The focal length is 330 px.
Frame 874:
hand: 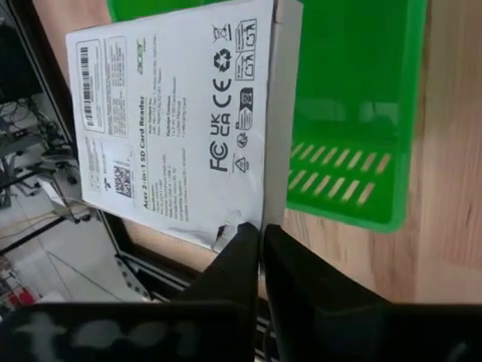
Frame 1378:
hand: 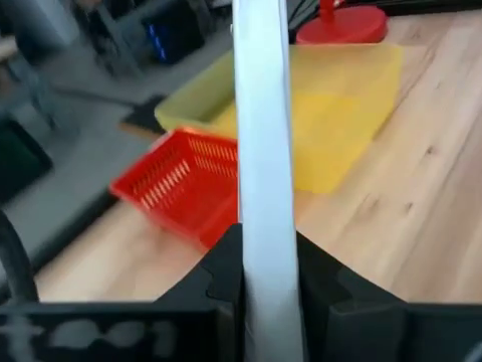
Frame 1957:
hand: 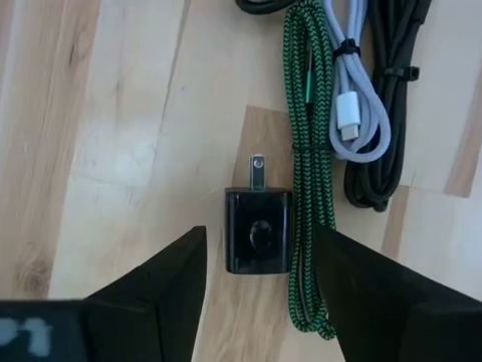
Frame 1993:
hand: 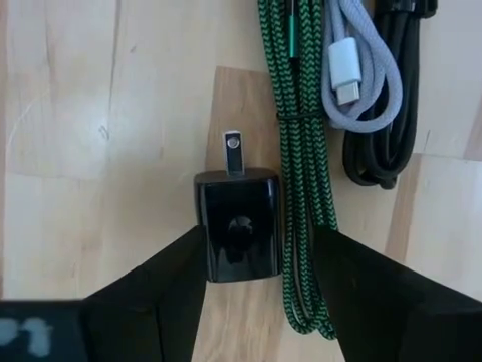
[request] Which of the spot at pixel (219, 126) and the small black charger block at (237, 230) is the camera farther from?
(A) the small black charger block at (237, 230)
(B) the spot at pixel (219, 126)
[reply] B
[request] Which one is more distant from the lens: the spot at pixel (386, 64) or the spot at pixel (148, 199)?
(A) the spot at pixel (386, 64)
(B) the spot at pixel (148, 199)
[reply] B
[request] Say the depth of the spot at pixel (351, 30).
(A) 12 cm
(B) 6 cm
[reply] A
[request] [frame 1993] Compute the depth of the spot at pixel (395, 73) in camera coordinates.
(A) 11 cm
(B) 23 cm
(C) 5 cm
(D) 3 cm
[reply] A
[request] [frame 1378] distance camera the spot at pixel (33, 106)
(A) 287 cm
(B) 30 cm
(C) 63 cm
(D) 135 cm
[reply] A
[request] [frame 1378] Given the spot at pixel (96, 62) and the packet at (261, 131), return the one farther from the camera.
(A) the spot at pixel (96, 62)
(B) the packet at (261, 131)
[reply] A
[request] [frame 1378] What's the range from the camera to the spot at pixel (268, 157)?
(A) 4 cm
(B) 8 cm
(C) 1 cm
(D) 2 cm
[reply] B
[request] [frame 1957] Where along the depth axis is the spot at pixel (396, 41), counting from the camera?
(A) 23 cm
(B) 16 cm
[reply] B
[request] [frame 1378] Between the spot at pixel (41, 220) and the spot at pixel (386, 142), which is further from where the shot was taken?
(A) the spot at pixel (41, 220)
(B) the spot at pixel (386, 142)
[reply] A
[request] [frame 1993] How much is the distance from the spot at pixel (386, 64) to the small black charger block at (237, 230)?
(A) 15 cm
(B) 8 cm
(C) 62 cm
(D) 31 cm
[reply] B
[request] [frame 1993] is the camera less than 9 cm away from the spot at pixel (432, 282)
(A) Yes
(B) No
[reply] A
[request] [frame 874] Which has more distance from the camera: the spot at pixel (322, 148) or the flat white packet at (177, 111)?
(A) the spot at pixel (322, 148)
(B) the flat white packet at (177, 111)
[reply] A
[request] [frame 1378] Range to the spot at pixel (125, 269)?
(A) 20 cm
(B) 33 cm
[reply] B
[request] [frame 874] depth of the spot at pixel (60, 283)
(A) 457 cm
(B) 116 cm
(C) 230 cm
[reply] A
